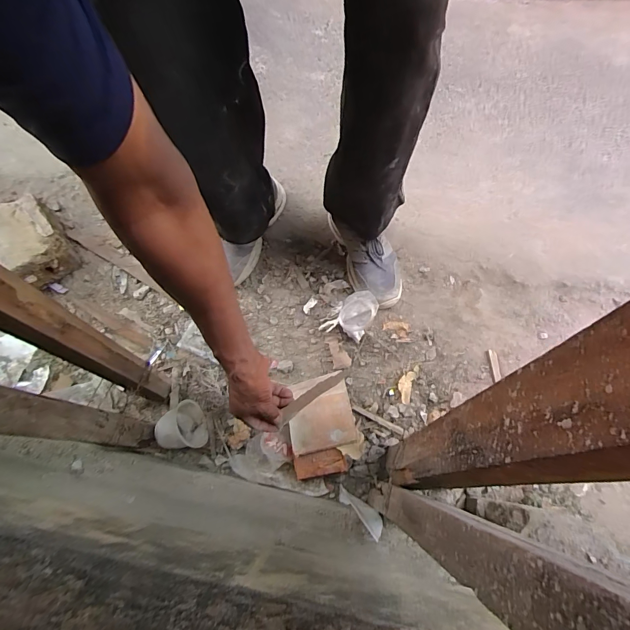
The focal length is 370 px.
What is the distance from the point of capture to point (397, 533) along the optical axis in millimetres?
553

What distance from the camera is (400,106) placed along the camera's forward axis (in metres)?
0.478

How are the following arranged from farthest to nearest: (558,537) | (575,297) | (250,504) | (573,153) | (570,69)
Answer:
(570,69), (573,153), (575,297), (250,504), (558,537)

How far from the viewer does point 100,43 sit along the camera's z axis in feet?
0.766

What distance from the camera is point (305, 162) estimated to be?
92.5 centimetres

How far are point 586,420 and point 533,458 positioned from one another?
0.164 ft

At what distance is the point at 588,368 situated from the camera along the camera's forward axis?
186 mm

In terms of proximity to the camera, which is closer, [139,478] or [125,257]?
[139,478]

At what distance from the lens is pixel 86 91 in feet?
0.768

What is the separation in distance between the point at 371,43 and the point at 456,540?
51.8cm

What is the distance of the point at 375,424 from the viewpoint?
68.9cm

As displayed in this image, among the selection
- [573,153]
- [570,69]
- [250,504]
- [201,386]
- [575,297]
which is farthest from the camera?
[570,69]

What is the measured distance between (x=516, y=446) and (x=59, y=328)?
0.480 m

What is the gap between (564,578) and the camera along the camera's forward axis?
0.160 m

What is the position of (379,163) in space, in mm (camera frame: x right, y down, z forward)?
(97, -228, 552)

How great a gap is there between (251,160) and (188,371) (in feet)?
1.381

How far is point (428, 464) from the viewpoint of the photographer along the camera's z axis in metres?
0.411

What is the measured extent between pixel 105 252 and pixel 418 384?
2.498 ft

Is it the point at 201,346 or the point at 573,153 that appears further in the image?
the point at 573,153

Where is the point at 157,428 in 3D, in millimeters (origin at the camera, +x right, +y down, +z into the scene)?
(-287, 207, 669)

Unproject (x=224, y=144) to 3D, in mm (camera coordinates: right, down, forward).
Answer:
(-139, -264, 568)

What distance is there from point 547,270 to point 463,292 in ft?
0.640

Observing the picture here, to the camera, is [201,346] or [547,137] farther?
[547,137]
